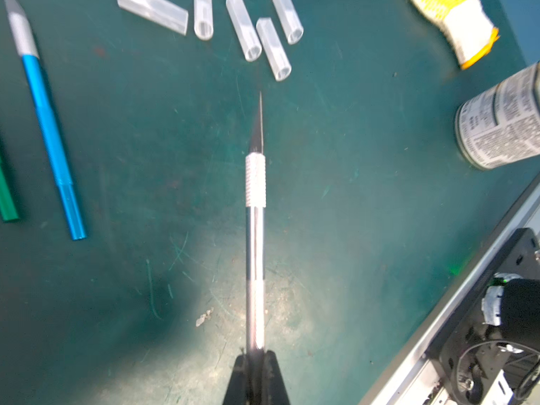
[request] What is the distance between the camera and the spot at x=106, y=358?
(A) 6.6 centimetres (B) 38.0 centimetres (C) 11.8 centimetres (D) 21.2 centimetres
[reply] C
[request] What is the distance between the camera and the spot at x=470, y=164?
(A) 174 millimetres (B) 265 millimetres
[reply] B
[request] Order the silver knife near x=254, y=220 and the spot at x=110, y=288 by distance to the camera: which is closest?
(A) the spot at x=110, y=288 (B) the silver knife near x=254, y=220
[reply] B
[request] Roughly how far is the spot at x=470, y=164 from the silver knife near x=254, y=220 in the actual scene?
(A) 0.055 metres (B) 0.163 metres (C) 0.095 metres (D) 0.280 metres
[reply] D
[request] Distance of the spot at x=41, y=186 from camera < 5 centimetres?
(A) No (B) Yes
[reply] A
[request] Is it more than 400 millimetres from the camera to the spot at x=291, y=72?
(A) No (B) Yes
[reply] A
